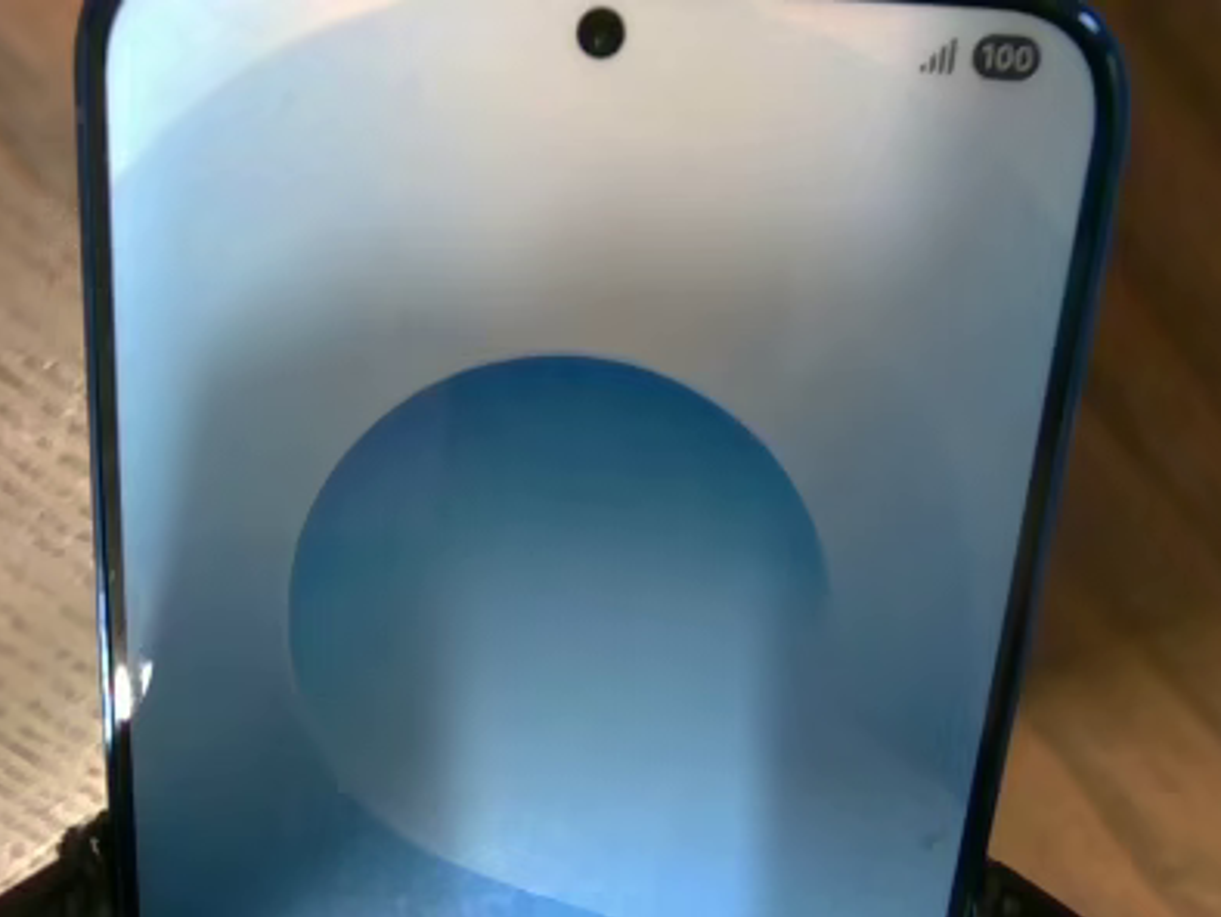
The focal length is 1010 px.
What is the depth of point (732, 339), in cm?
7.0
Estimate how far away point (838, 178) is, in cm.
6.7
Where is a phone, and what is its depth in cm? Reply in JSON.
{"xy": [593, 280], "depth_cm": 6.9}
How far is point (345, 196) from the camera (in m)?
0.068
